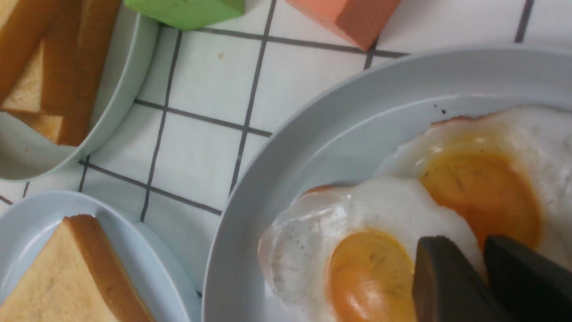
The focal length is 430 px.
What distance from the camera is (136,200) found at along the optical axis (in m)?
0.221

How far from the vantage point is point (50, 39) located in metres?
0.209

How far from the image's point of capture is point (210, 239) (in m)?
0.198

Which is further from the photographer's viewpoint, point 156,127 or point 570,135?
point 156,127

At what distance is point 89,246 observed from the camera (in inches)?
8.47

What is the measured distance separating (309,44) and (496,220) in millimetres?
99

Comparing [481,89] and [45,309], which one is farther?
[45,309]

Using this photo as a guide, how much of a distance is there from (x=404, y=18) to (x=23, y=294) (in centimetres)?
23.9

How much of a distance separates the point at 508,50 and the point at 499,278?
0.221 ft

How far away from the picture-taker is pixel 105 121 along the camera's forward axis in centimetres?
21.7

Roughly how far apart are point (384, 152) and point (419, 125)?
15 mm

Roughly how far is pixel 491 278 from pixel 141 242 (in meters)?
0.166

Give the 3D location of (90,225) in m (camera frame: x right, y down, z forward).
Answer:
(-0.100, 0.033, 0.222)

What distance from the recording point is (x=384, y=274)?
0.426 feet

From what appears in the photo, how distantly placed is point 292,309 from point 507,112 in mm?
102

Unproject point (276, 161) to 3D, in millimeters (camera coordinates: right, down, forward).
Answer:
(-4, 0, 170)

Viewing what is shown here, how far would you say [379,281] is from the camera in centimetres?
13.0

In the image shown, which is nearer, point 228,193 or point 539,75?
point 539,75

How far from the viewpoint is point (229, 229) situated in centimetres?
17.6

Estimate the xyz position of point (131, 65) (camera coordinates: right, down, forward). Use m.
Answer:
(-0.074, -0.046, 0.208)

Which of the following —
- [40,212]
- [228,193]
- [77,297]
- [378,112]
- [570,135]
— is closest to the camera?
[570,135]

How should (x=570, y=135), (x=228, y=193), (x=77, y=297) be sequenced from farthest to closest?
(x=77, y=297), (x=228, y=193), (x=570, y=135)

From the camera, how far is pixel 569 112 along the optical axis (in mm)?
124
